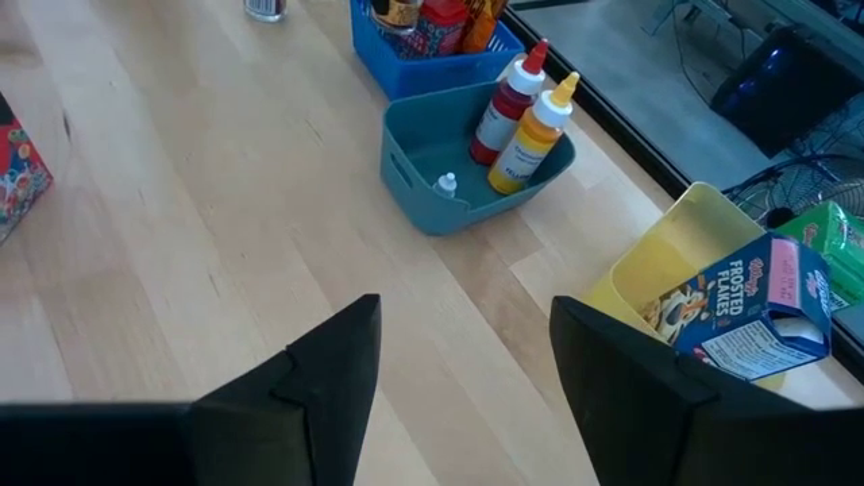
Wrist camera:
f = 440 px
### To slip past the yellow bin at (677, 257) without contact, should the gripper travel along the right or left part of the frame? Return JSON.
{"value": "left"}

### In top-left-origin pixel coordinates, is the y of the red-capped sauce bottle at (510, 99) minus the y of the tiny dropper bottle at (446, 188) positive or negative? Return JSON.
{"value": "negative"}

